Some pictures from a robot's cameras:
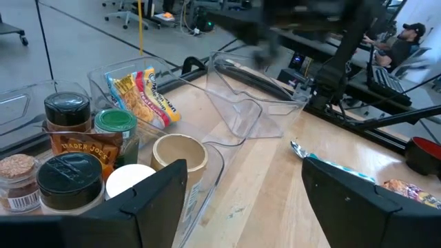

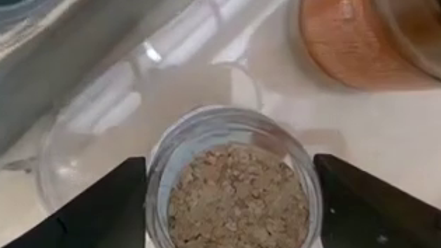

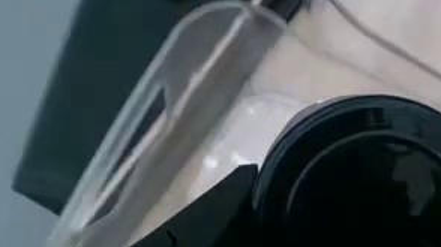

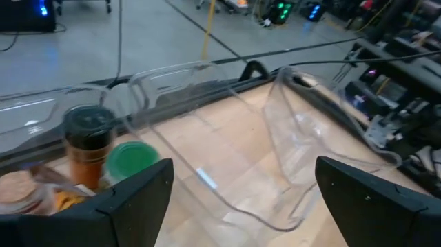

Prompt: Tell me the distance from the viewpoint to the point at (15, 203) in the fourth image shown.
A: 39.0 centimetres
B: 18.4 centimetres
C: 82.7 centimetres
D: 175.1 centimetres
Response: B

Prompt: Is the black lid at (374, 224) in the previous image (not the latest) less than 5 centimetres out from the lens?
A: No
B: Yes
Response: A

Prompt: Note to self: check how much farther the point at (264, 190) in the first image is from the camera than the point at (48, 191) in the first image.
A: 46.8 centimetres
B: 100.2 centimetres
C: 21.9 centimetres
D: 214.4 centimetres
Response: C

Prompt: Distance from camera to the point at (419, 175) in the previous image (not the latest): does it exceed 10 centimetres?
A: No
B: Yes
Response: A

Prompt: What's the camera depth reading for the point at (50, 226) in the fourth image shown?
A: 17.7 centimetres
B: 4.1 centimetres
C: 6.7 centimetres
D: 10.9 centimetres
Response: B

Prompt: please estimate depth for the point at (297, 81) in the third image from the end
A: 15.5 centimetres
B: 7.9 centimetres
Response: A

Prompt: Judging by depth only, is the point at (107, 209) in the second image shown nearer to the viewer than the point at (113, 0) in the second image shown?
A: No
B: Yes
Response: B

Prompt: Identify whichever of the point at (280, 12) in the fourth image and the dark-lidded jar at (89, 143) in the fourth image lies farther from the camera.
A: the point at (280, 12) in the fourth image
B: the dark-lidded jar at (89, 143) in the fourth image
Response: A

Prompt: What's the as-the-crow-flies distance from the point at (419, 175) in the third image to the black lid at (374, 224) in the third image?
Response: 1.1 centimetres.

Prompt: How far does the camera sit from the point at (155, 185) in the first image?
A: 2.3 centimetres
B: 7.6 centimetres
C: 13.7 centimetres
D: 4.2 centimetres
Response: B

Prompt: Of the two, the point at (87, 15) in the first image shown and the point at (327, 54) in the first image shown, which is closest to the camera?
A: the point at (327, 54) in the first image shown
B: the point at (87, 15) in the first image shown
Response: A

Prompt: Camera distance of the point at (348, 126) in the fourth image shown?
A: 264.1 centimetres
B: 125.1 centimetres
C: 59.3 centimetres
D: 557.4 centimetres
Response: C

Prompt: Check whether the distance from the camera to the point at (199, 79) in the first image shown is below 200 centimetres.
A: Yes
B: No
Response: A

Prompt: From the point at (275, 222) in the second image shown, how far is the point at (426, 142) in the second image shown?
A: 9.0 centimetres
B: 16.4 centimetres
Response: A

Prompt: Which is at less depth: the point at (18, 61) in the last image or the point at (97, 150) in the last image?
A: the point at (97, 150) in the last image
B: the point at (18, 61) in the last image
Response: A

